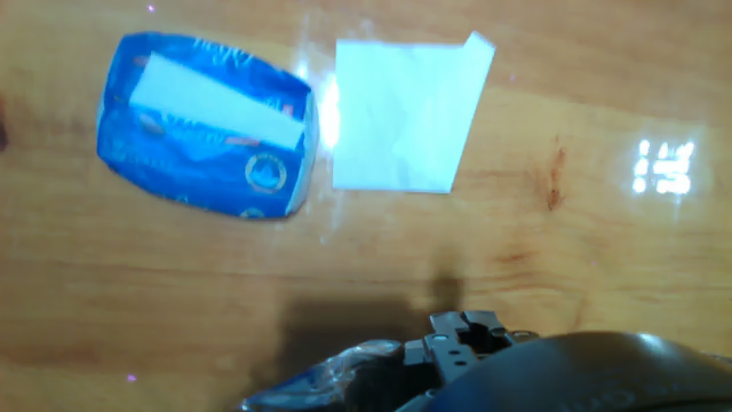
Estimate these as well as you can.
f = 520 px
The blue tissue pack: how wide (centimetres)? Around 14.9 centimeters
